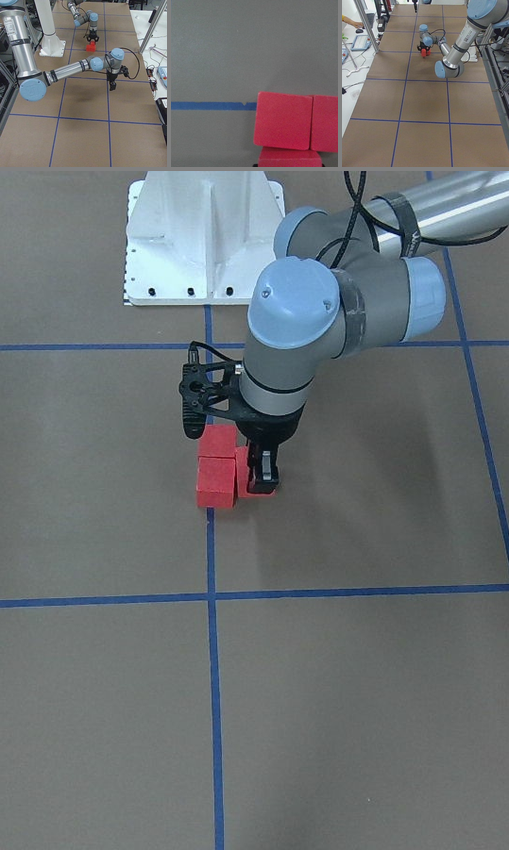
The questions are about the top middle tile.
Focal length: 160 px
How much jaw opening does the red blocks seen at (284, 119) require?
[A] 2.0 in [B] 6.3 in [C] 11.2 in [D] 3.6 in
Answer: A
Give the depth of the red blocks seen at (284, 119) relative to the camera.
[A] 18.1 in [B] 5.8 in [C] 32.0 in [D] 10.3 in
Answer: B
